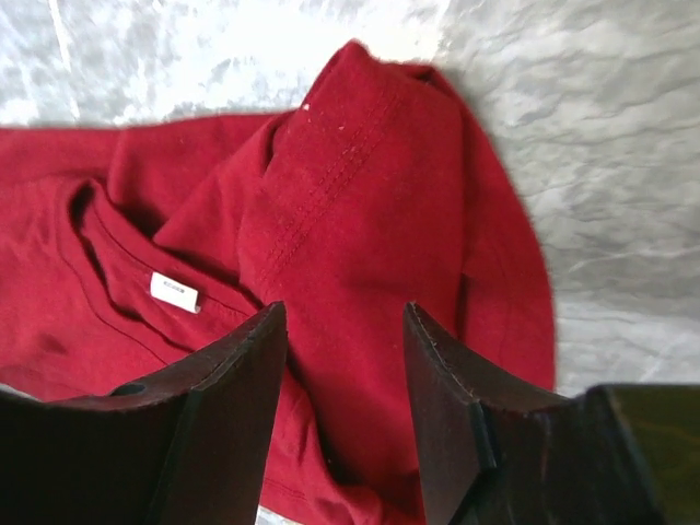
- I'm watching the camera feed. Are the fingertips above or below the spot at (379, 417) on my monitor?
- The fingertips appear above the spot at (379, 417) in the camera image.
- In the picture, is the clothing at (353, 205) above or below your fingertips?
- The clothing at (353, 205) appears above the fingertips in the picture.
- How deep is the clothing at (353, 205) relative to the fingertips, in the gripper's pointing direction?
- It's 3.3 centimetres.
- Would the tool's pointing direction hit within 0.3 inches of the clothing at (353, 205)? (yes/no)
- No.
